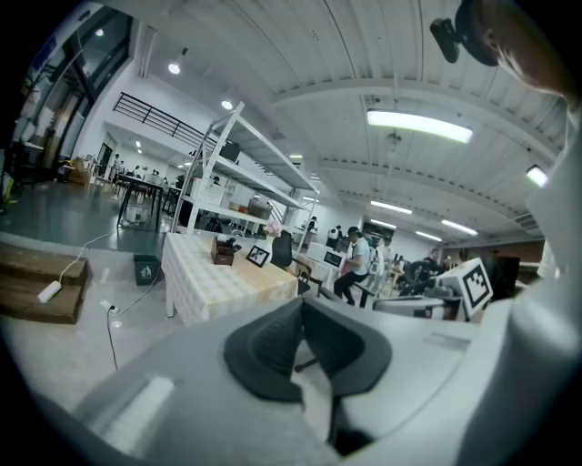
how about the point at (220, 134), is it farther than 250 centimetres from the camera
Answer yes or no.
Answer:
No.
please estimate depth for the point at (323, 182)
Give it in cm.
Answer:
386.8 centimetres, roughly.
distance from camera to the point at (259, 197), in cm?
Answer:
Approximately 465.2 centimetres.
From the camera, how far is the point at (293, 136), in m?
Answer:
About 2.306 metres from the camera.
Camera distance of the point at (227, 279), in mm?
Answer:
Somewhere near 576 millimetres.
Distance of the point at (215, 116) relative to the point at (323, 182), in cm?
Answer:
That's roughly 496.6 centimetres.
